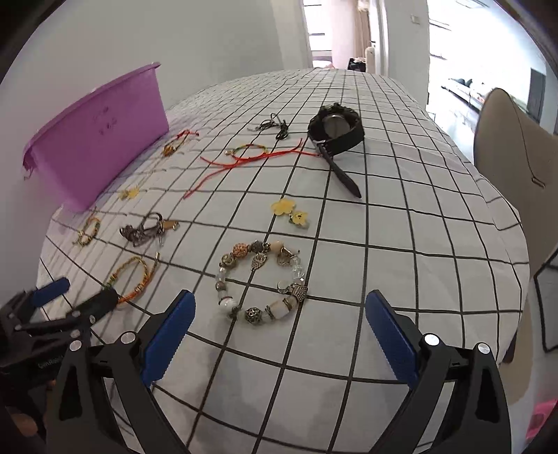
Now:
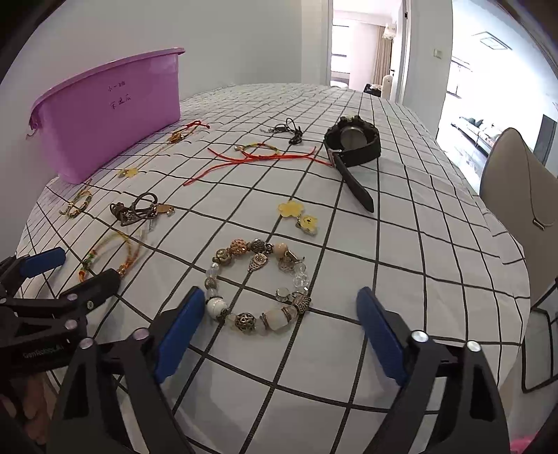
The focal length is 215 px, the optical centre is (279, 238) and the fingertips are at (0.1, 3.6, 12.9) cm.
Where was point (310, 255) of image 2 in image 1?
[304, 247]
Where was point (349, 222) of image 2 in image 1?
[339, 210]
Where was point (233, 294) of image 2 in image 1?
[241, 293]
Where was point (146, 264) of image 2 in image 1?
[164, 278]
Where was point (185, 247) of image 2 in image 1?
[194, 258]
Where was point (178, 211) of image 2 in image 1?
[182, 225]
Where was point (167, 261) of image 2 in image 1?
[181, 272]
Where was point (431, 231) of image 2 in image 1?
[421, 207]
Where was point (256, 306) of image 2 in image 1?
[261, 300]
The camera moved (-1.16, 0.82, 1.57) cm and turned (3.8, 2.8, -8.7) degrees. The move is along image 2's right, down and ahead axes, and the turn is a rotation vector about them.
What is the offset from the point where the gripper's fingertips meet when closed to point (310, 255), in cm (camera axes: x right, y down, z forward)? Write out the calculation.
In image 1: (304, 247)
Lens distortion: small
With the camera's turn undone = (304, 247) rotated by (-3.8, -2.8, 8.7) degrees = (291, 264)
Parallax in x = 291 − 310 = -19 px
Pixels from centre = 291 − 279 = 12 px
Depth = (focal length × move right − pixels from centre × move ahead) / parallax = (215 × (-1.16) − 12 × 1.57) / (-19) = (-249.4 − 18.84) / (-19) = -268.24 / (-19) = 14.1 cm
Right of the camera = (x − centre x) × depth / focal length = (310 − 279) × 14.1 / 215 = 2.0 cm
Down from the camera = (y − centre y) × depth / focal length = (255 − 238) × 14.1 / 215 = 1.1 cm
Offset = (right, down, depth) − fingertips = (2.0, 1.1, 14.1) − (0.1, 3.6, 12.9) = (1.9, -2.5, 1.2) cm
Between the fingers? no
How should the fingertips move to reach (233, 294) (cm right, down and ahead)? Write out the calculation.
In image 1: (241, 293)
Lens distortion: small
With the camera's turn undone = (241, 293) rotated by (-3.8, -2.8, 8.7) degrees = (220, 302)
Parallax in x = 220 − 233 = -13 px
Pixels from centre = 220 − 279 = -59 px
Depth = (focal length × move right − pixels from centre × move ahead) / parallax = (215 × (-1.16) − (-59) × 1.57) / (-13) = (-249.4 − (-92.63)) / (-13) = -156.77 / (-13) = 12.1 cm
Right of the camera ≈ -2.7 cm
Down from the camera ≈ 3.3 cm
Offset = (right, down, depth) − fingertips = (-2.7, 3.3, 12.1) − (0.1, 3.6, 12.9) = (-2.8, -0.3, -0.8) cm
Between the fingers? maybe
